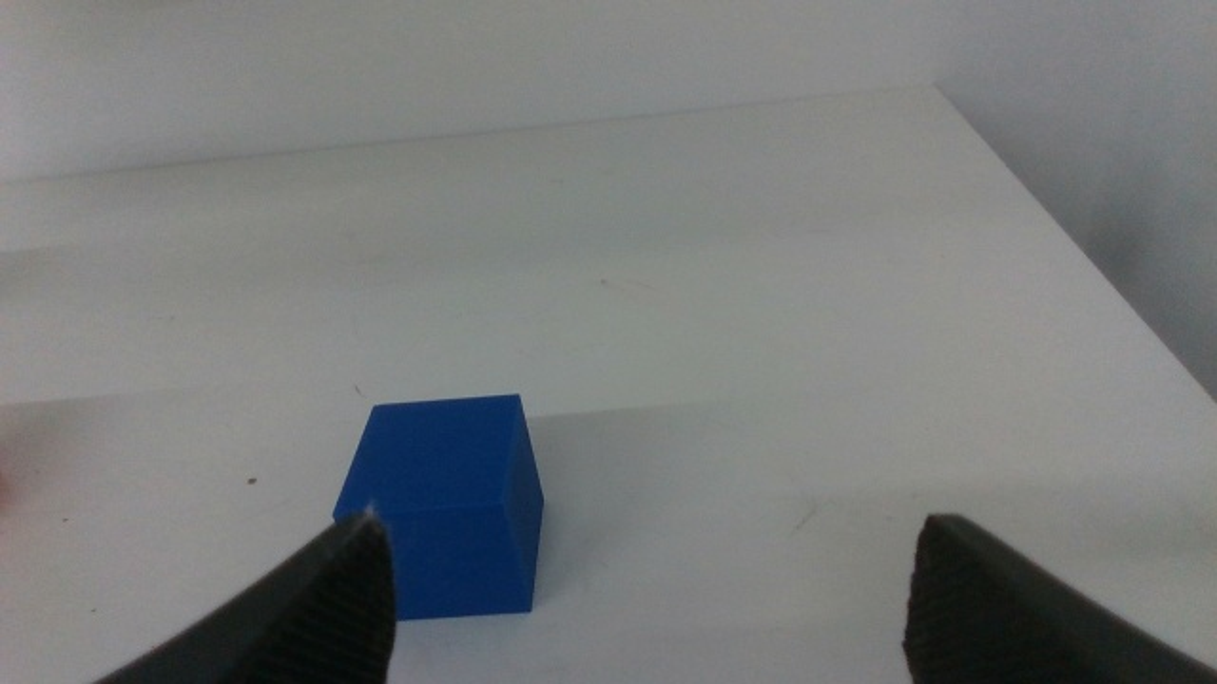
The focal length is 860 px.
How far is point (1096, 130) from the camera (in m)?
0.63
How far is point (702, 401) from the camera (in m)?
0.35
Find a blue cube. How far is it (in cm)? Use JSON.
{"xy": [442, 475], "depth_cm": 25.8}
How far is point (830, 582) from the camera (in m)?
0.27
